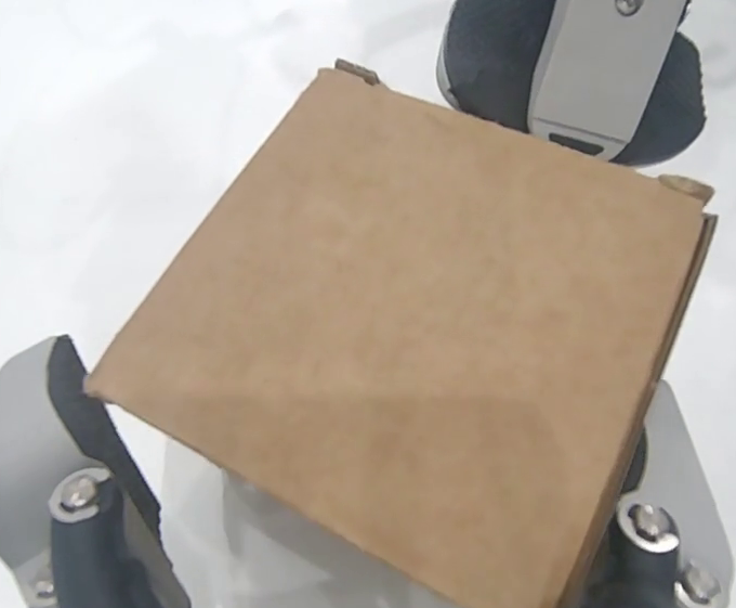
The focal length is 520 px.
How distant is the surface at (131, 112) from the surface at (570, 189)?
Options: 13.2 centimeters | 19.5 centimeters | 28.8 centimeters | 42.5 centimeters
19.5 centimeters
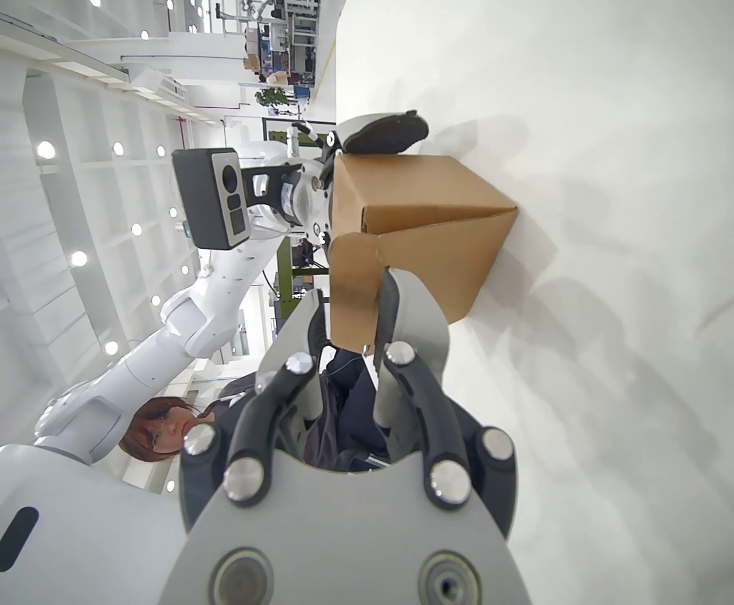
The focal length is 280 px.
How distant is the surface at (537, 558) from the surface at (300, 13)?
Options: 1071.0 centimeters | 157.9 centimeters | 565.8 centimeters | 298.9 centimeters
565.8 centimeters
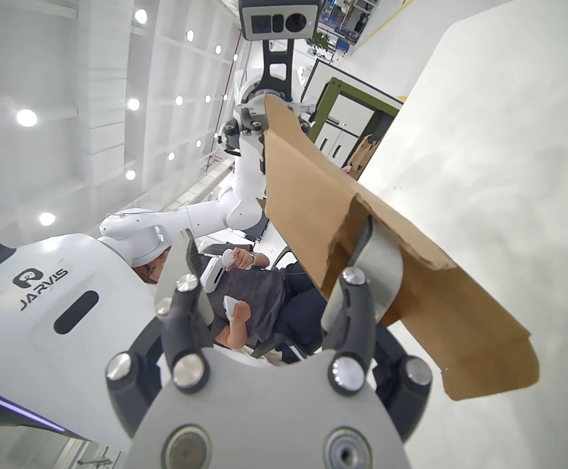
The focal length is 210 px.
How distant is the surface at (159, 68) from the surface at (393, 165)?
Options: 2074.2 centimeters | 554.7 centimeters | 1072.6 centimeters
554.7 centimeters
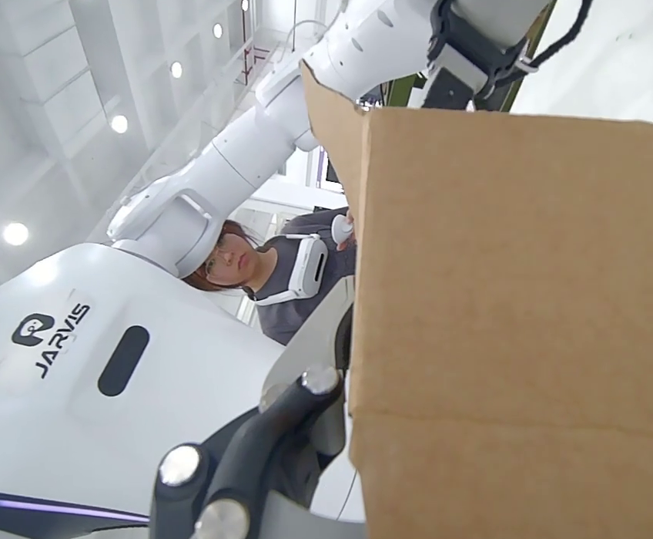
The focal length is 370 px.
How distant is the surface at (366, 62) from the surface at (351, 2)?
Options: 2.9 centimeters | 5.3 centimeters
5.3 centimeters
